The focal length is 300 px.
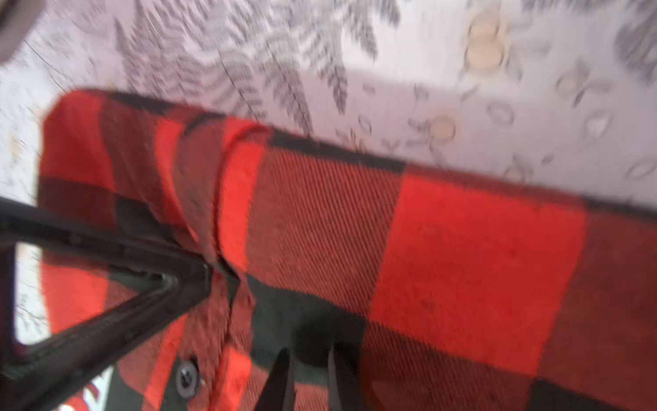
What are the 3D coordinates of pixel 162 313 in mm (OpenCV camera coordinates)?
(-55, 34, 96)

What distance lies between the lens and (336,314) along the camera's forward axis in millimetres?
88

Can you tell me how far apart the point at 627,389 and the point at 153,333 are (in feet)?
0.407

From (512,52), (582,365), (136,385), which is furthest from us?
(136,385)

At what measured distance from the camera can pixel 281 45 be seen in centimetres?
12.0

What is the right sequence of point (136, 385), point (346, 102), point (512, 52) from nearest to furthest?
point (512, 52) → point (346, 102) → point (136, 385)

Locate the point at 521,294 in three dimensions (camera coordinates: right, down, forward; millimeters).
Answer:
(46, 20, 74)

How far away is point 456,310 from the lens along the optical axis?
7.8 cm

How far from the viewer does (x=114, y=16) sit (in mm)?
149

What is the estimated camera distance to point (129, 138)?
115 mm

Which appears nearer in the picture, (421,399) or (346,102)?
(421,399)

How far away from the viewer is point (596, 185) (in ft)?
0.305

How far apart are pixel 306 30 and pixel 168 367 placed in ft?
0.481

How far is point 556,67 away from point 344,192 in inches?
2.86

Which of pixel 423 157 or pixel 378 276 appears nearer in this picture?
pixel 378 276

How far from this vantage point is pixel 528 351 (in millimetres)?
74

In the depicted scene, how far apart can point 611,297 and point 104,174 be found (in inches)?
6.84

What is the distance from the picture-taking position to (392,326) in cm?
8.3

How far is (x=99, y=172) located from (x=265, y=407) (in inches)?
4.71

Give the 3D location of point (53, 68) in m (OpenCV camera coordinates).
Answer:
(-0.171, -0.080, 0.173)

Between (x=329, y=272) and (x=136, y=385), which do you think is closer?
(x=329, y=272)

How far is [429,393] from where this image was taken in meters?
0.081

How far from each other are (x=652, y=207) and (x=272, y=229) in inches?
4.31
